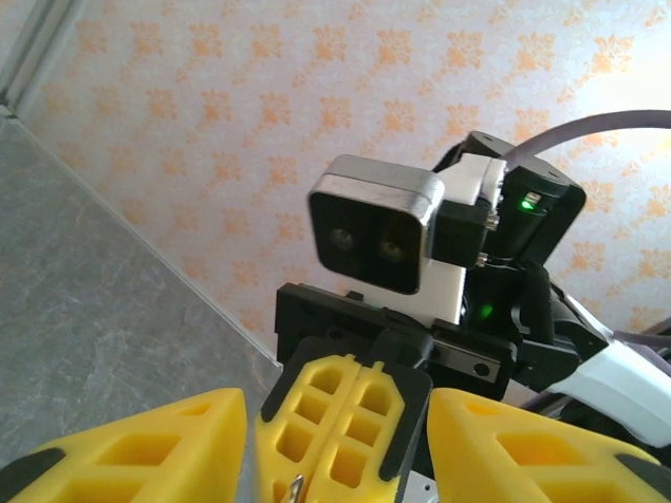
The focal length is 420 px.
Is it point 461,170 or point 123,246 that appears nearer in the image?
point 461,170

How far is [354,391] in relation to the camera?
0.143m

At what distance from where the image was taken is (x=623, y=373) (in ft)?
0.964

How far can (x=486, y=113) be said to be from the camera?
59.2 cm

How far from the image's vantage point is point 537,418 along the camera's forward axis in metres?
0.074

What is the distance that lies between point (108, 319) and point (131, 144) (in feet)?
1.072

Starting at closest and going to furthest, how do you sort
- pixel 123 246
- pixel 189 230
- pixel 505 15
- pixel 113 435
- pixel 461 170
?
pixel 113 435 < pixel 461 170 < pixel 505 15 < pixel 123 246 < pixel 189 230

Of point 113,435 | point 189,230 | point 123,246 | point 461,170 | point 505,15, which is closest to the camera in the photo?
point 113,435

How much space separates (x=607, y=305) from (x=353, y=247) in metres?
0.674

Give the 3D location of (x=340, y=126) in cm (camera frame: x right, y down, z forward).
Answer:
(0.8, -18.9, 62.9)

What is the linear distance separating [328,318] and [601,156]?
58.9 centimetres

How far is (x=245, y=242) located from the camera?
0.716 meters

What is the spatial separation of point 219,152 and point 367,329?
57.4 centimetres

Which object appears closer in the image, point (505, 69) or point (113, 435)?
point (113, 435)

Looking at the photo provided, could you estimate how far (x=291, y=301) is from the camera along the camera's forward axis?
0.182 m

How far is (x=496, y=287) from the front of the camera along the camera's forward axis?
0.793ft

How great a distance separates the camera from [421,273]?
0.479 feet

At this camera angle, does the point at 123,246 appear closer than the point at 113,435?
No

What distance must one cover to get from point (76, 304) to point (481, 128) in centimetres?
58.5

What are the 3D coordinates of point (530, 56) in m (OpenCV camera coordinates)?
(0.264, -0.264, 0.560)

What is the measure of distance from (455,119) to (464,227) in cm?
51.7

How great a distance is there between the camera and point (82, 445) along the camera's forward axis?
6.5cm

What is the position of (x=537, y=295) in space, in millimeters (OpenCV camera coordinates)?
(112, 24, 231)
